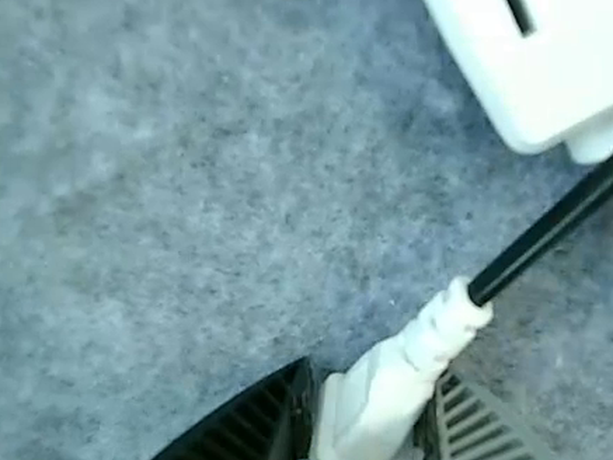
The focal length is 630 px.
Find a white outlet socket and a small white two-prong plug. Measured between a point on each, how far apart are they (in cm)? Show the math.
White outlet socket: at (573, 38), depth ≈ 7.9 cm
Small white two-prong plug: at (382, 394), depth ≈ 10.6 cm
Offset across the image ≈ 5.3 cm
Depth offset = 10.6 − 7.9 = 2.7 cm
Straight-line distance = √(offset across the image² + depth offset²) = √(5.3² + 2.7²) = 5.9 cm
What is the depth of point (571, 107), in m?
0.084
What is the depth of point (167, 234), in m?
0.111
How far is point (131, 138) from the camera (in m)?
0.104
